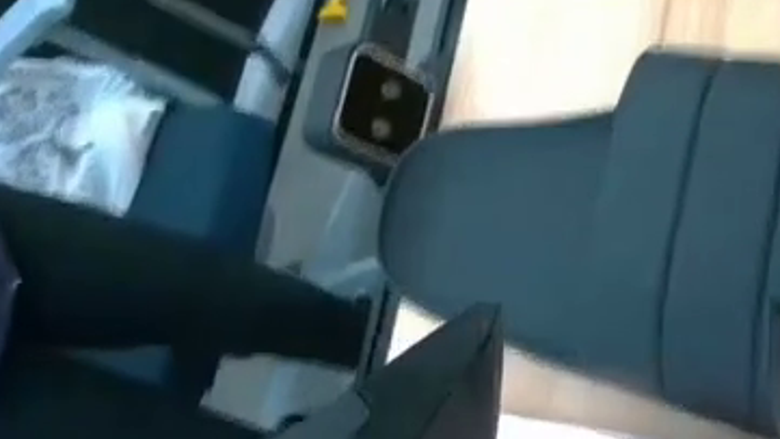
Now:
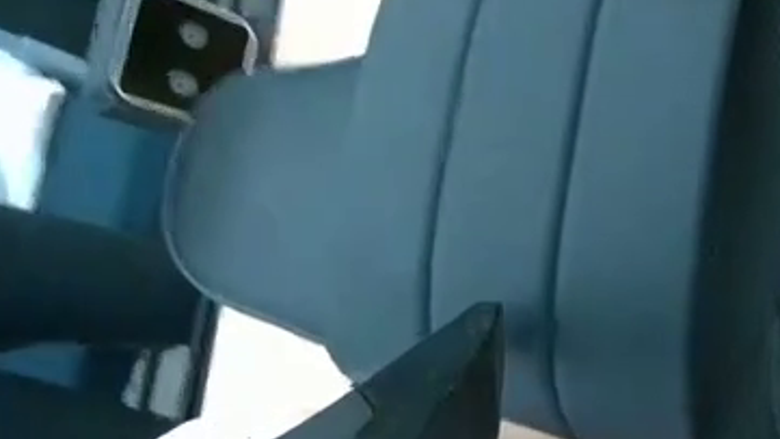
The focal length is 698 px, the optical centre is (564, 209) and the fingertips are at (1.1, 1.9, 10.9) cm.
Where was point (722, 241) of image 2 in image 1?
out of view
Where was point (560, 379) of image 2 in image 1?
[761, 380]
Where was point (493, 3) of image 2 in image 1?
[714, 103]
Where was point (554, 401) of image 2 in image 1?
[756, 398]
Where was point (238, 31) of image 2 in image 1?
[422, 88]
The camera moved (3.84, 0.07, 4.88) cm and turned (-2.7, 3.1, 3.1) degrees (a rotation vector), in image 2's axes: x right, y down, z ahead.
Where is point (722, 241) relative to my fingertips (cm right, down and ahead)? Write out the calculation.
Match in image 1: out of view, so can't triangulate
Depth ≈ 11.1 cm
Right of the camera = (x - centre x) · depth / focal length = (722 - 564) · 11.1 / 698 = 2.5 cm
Down from the camera = (y - centre y) · depth / focal length = (241 - 209) · 11.1 / 698 = 0.5 cm
Offset = (right, down, depth) - fingertips = (2.5, 0.5, 11.1) - (1.1, 1.9, 10.9) = (1.4, -1.4, 0.2) cm
Between the fingers? maybe
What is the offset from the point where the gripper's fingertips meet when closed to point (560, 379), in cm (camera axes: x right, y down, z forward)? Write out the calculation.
Match in image 1: (761, 380)
Lens distortion: small
Without the rotation = (761, 380) rotated by (2.7, -3.1, -3.1) degrees = (727, 334)
Shift in x = 727 - 560 = 167 px
Pixels from centre = 727 - 564 = 163 px
Depth = (focal length · move right - pixels from centre · move ahead) / shift = (698 · 3.84 - 163 · 4.88) / 167 = (2680.32 - 795.44) / 167 = 1884.88 / 167 = 11.3 cm
Right of the camera = (x - centre x) · depth / focal length = (560 - 564) · 11.3 / 698 = -0.1 cm
Down from the camera = (y - centre y) · depth / focal length = (379 - 209) · 11.3 / 698 = 2.8 cm
Offset = (right, down, depth) - fingertips = (-0.1, 2.8, 11.3) - (1.1, 1.9, 10.9) = (-1.2, 0.9, 0.4) cm
Between the fingers? yes
